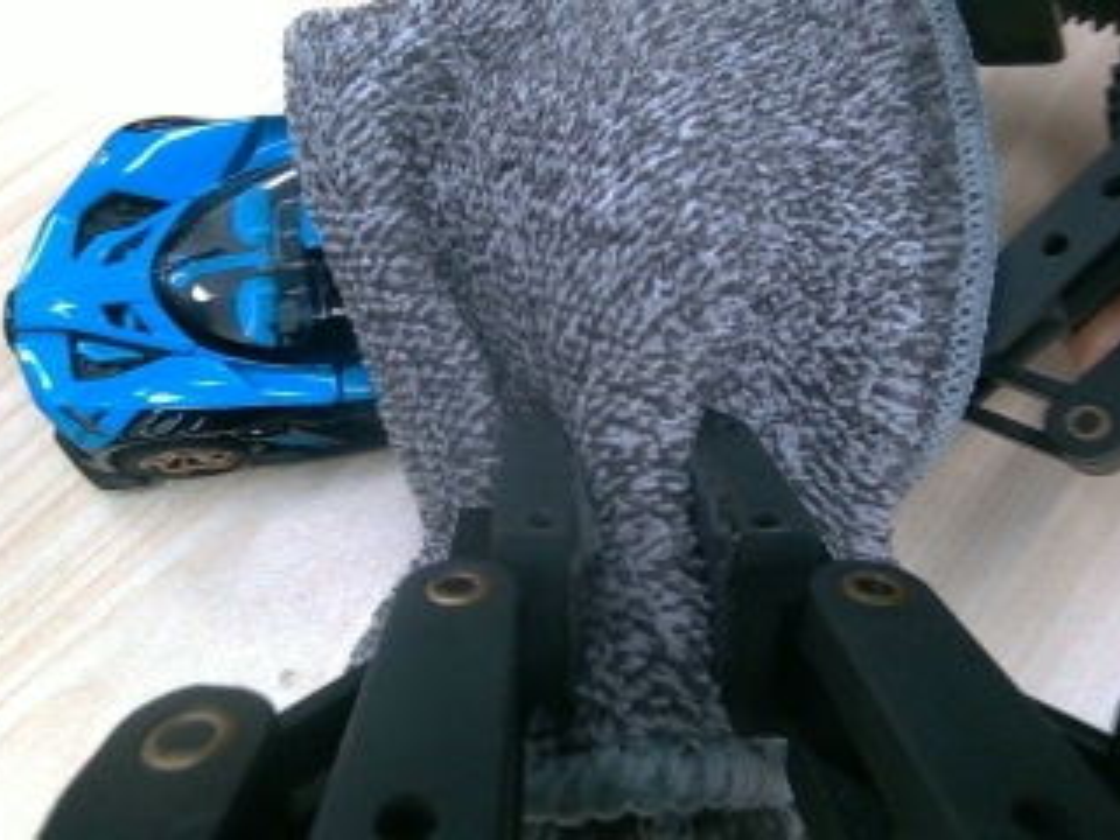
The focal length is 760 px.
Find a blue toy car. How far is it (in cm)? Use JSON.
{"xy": [176, 323], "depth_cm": 13.6}
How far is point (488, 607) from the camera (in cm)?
6.9
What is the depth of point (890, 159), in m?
0.109
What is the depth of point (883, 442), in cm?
9.7
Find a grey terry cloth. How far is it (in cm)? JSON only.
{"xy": [649, 197], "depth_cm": 10.8}
